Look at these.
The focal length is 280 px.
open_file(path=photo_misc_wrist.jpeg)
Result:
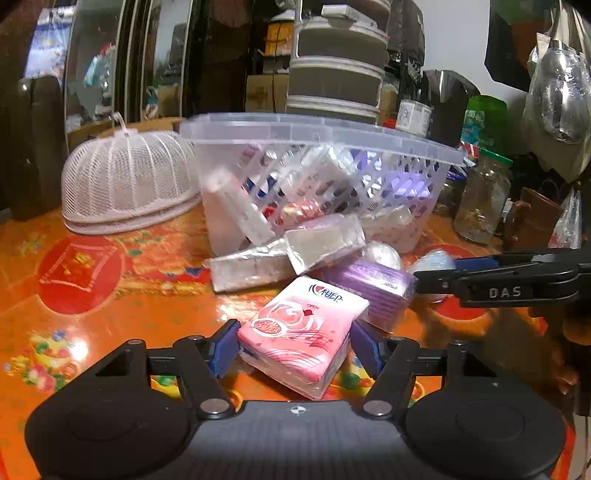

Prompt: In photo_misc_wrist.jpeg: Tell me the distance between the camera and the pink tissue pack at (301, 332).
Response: Roughly 14.3 cm from the viewpoint.

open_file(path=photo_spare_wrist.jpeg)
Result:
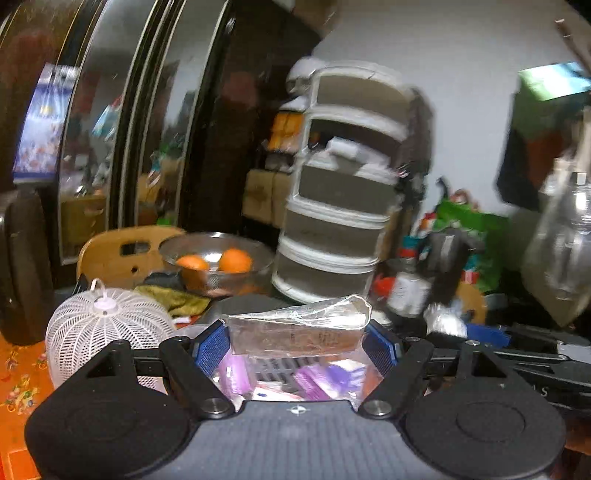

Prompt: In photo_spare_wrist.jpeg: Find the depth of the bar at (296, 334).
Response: I'd say 13.8 cm.

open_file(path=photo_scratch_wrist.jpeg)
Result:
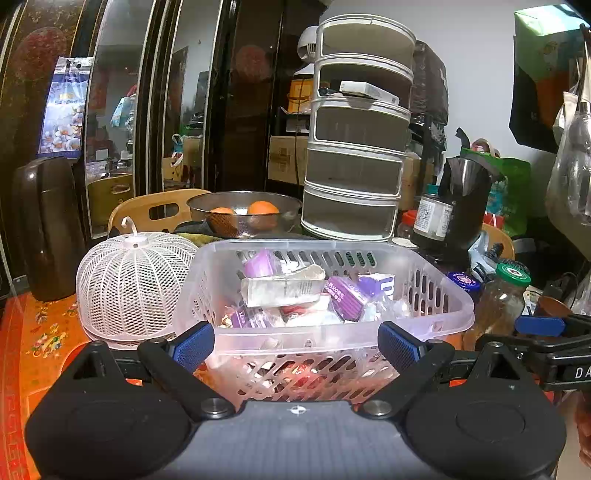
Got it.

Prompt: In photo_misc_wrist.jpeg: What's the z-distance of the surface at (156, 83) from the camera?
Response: The camera is 158.3 cm from the surface at (156, 83).

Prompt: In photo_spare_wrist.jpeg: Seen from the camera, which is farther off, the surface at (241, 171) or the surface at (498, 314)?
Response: The surface at (241, 171) is the more distant one.

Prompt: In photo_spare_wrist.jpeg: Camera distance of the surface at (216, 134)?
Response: 110.1 cm, roughly.

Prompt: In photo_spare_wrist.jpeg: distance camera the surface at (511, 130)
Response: 57.6 cm, roughly.

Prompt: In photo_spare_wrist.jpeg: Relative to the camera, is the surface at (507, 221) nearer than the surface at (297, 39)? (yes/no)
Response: Yes.

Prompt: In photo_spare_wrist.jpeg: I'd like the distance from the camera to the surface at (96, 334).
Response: About 27.1 cm from the camera.

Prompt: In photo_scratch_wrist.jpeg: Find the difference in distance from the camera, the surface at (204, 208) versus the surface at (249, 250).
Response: The surface at (204, 208) is farther by 38.0 cm.

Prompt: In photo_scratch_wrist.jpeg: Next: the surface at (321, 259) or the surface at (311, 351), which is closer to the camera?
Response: The nearer one is the surface at (311, 351).

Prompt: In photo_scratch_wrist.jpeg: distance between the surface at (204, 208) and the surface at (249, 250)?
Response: That's roughly 44.8 cm.

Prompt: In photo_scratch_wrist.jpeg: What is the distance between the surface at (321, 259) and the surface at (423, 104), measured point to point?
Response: It's about 86.7 cm.

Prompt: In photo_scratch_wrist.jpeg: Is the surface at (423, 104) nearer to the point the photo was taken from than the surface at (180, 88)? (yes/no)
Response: Yes.

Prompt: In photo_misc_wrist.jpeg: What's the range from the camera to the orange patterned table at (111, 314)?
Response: Estimated at 18.3 cm.

